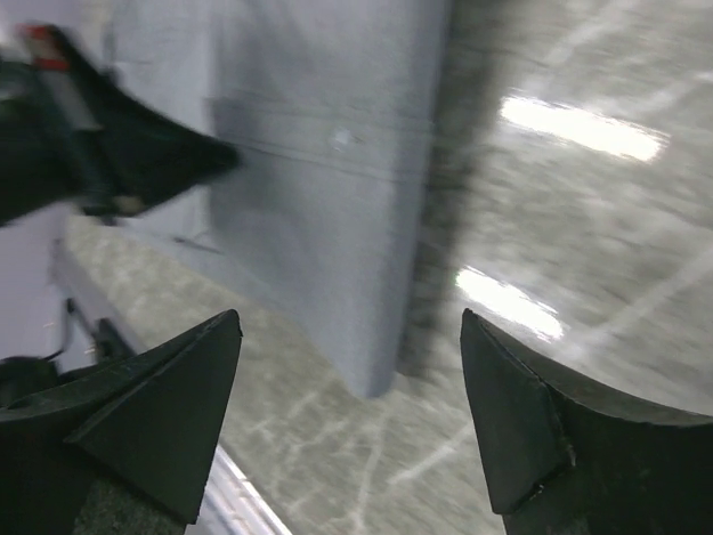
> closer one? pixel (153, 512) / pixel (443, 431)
pixel (153, 512)
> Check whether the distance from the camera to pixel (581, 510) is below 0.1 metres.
yes
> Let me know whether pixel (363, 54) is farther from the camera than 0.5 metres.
no
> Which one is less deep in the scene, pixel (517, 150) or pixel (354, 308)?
pixel (517, 150)
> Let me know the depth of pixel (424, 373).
0.264 metres
